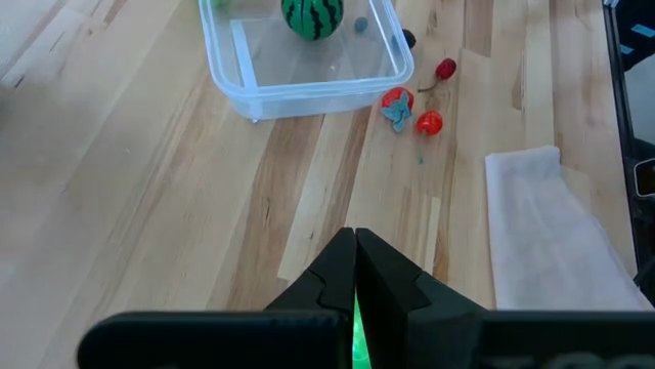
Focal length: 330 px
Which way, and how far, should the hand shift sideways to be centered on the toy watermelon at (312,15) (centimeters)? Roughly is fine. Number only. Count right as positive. -3
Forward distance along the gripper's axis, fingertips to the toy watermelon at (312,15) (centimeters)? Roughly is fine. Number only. 25
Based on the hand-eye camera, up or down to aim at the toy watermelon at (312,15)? up
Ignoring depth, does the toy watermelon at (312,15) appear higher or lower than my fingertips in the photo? higher
